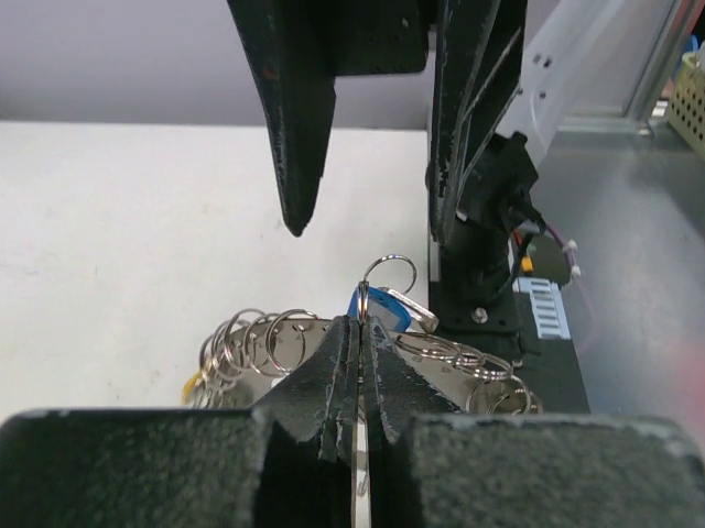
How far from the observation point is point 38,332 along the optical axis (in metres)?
0.447

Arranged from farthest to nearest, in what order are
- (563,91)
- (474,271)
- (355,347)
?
(474,271) → (563,91) → (355,347)

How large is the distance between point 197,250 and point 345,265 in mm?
159

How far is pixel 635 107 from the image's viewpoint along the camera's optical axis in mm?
640

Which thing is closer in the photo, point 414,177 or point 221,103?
point 414,177

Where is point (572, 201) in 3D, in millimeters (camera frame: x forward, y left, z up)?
(550, -257, 73)

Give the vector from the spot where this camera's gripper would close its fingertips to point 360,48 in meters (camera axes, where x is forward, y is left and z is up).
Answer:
(0.036, 0.000, 0.103)

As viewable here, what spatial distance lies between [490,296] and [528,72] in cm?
19.4

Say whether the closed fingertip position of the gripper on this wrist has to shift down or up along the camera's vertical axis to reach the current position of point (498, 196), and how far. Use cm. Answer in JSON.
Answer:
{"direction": "up", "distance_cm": 7.5}

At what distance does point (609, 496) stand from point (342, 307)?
0.430 metres

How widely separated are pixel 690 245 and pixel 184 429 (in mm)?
595

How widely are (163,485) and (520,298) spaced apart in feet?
1.489

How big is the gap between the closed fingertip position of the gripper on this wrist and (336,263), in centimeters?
34.8

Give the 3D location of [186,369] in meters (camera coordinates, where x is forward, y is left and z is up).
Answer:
(0.419, 0.144, -0.092)

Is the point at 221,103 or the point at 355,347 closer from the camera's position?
the point at 355,347

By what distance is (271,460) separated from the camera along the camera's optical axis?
3.6cm

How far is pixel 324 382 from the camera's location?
3.58 inches

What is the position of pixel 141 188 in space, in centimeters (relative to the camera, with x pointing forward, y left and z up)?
(58.5, 25.5, 9.1)

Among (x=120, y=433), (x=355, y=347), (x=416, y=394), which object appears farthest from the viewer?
(x=355, y=347)

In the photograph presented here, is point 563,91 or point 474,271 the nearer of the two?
point 563,91

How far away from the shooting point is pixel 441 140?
14.7 centimetres

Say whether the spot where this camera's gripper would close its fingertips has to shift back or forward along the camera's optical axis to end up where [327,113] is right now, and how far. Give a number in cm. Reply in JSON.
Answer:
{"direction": "forward", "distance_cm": 4.5}

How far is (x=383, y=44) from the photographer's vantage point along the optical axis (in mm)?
181

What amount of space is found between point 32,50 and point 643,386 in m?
0.865

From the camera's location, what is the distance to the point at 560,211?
0.540 meters

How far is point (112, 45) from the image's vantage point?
67.3 cm

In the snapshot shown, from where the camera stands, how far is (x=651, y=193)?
55.6 centimetres
